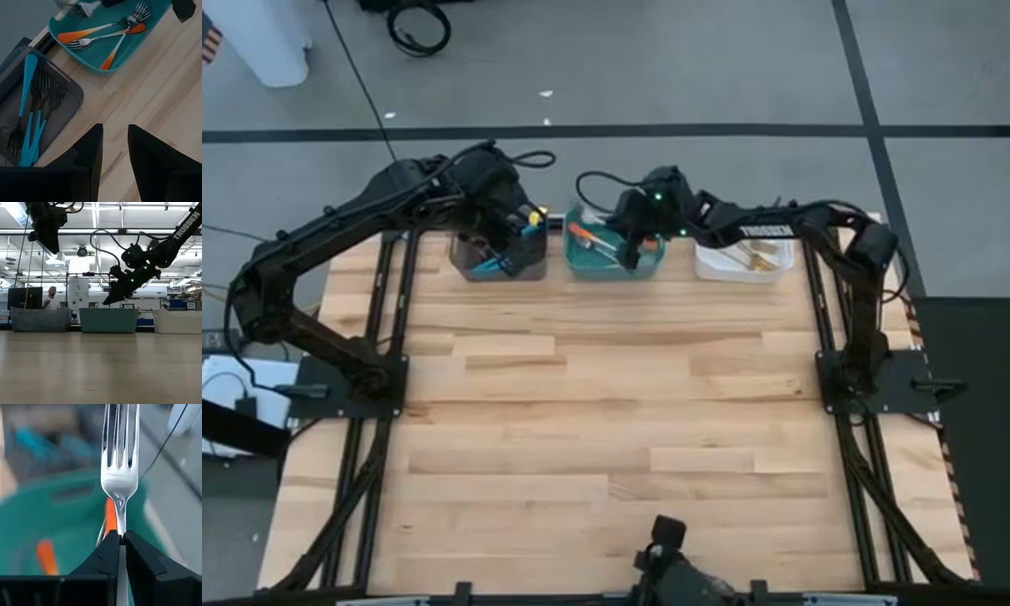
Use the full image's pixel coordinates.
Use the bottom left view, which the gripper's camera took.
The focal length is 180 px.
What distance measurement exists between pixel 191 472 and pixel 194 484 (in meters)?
0.147

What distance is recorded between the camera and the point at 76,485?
0.182 m

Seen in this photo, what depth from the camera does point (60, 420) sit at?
1.230 ft

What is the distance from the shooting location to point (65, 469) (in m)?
0.290

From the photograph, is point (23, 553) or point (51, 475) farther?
point (51, 475)

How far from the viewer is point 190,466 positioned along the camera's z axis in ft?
5.467

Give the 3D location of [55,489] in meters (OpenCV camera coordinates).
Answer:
(-0.043, -0.015, 0.176)

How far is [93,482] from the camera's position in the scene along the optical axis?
0.606ft

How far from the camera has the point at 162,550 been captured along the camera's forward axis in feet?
0.583

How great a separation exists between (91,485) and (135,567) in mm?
116

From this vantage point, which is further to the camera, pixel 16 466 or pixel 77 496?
pixel 16 466

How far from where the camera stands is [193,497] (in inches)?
56.45

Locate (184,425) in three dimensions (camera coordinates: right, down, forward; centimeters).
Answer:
(89.6, -85.9, 191.6)

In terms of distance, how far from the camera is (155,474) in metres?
1.552

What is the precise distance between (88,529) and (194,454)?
6.239 ft

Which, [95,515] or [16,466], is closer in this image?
[95,515]

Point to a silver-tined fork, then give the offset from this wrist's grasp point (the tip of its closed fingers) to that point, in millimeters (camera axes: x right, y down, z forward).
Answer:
(119, 465), offset (-2, -42, 0)

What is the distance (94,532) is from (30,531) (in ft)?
0.244
